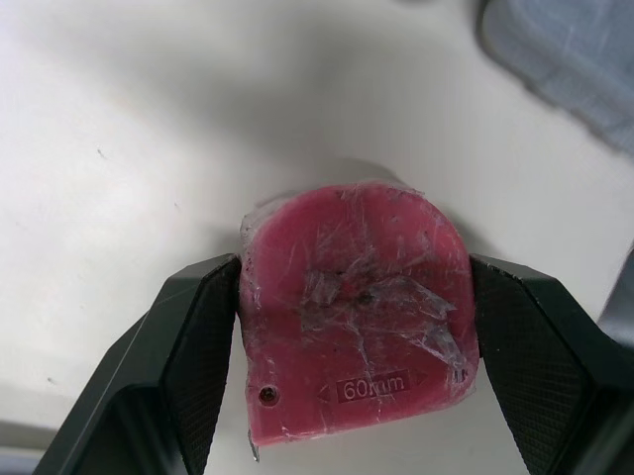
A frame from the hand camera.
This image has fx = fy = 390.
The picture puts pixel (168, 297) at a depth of 7.6 cm.
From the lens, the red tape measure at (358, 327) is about 8.7 cm away.
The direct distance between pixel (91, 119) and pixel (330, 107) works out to 6.4 cm.
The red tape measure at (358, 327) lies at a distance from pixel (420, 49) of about 8.4 cm.
